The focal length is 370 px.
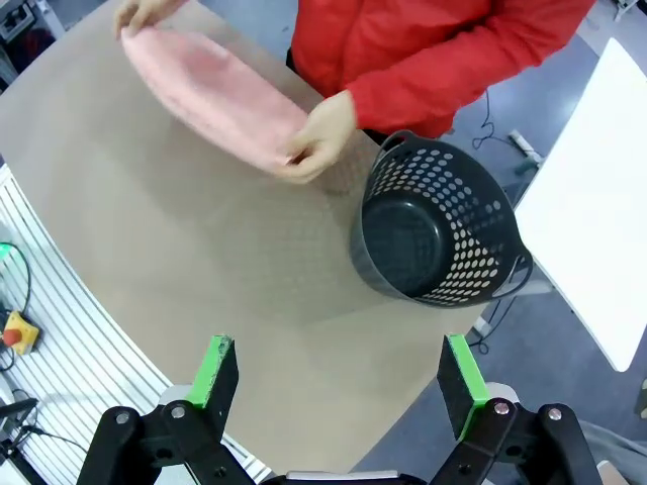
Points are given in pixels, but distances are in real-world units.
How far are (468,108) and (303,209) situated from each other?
5.323 feet

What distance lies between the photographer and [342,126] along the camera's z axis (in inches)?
19.15

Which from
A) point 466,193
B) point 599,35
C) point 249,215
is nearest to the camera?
point 466,193

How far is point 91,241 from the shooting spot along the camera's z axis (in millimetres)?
605

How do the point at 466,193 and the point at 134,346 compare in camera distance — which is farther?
the point at 134,346

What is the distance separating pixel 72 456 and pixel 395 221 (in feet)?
3.08

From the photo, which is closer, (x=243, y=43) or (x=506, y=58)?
(x=506, y=58)

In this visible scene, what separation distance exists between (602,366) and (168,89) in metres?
2.48

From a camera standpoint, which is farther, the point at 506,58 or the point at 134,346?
the point at 134,346

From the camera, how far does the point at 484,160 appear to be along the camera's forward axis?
1813 millimetres

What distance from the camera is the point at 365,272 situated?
59.3 centimetres

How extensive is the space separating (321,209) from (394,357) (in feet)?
1.01

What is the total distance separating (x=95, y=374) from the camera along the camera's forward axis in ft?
2.26

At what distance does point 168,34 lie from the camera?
1.764 feet

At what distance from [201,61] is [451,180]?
1.599 ft

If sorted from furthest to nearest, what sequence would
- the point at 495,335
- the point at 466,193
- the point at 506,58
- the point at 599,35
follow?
1. the point at 599,35
2. the point at 495,335
3. the point at 466,193
4. the point at 506,58

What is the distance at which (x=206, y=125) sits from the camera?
1.645 feet

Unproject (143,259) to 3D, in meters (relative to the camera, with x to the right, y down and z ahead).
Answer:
(-0.332, 0.019, 0.616)

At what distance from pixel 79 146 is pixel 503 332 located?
1.85 m

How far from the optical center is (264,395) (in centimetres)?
60.8

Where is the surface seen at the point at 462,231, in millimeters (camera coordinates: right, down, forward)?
(254, -31, 643)

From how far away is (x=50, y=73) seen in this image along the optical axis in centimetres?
64.2

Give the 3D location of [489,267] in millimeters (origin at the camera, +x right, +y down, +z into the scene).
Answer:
(266, 29, 549)
